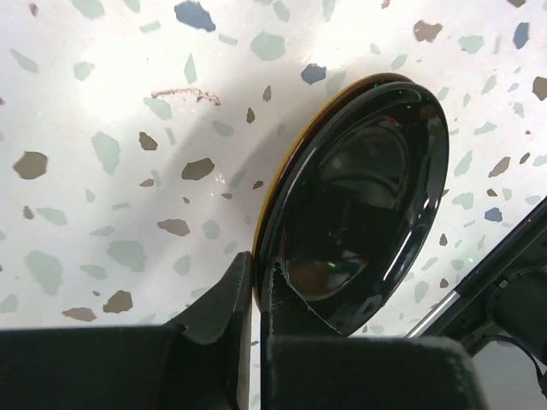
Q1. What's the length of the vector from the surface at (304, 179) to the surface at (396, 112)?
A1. 6.8cm

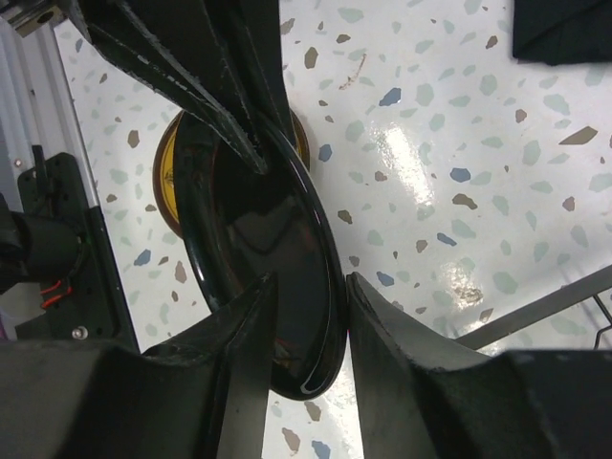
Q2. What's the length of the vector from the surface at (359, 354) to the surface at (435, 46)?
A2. 30.4cm

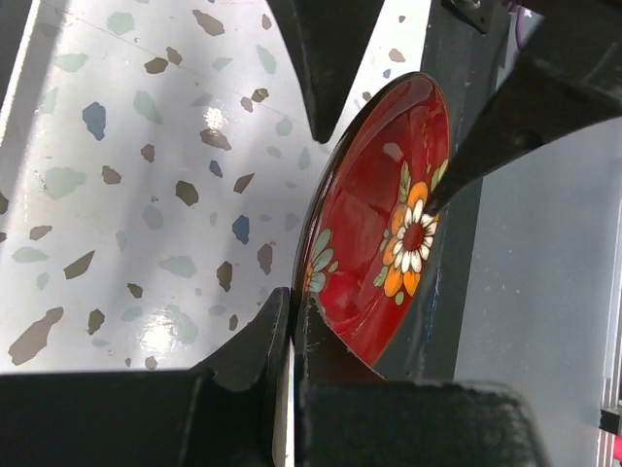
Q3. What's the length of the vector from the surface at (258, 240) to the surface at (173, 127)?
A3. 8.8cm

